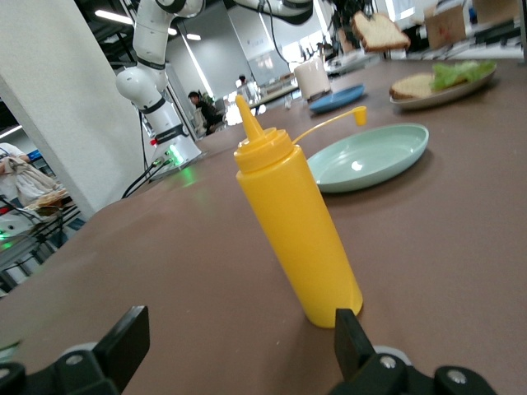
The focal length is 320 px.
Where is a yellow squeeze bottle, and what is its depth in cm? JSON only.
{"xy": [275, 178], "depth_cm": 19.4}
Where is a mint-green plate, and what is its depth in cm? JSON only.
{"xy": [365, 160], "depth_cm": 49.9}
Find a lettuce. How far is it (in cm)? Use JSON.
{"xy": [471, 70], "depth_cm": 59.1}
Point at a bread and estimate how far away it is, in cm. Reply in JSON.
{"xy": [414, 86], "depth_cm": 68.5}
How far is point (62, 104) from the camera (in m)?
1.220
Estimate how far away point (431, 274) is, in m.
0.246
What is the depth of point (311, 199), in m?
0.207
